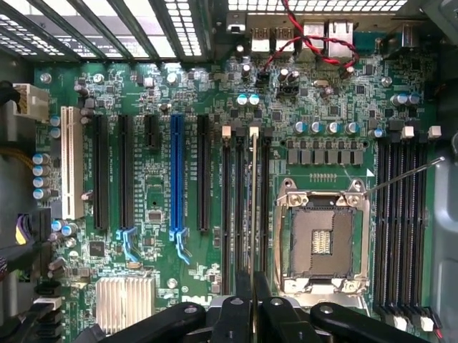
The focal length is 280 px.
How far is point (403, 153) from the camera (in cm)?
22.3
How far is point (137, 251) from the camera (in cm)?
22.9
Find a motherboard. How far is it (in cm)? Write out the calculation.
Location: (184, 176)
Opposite edges: (34, 191), (432, 183)
Size in pixels = √((432 − 34)² + (191 − 183)²) = 398 px
True size ≈ 31.6 cm
Distance = focal length × true size / size in pixels = 280 × 31.6 / 398 = 22.2 cm
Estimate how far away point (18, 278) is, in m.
0.195
